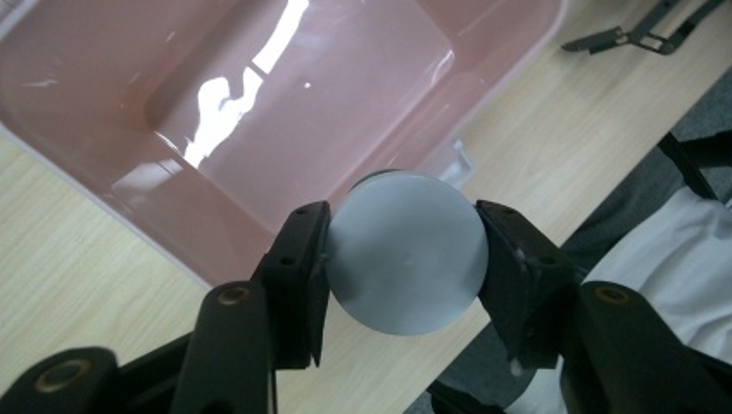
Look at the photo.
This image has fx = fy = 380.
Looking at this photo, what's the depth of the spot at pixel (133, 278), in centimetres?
28.4 cm
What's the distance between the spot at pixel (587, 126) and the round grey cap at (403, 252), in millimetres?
308 mm
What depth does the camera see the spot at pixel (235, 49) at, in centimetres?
26.5 cm
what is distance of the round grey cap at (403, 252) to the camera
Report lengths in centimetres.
8.7 cm
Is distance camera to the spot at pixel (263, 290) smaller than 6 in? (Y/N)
Y
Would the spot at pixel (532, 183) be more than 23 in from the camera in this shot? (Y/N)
N
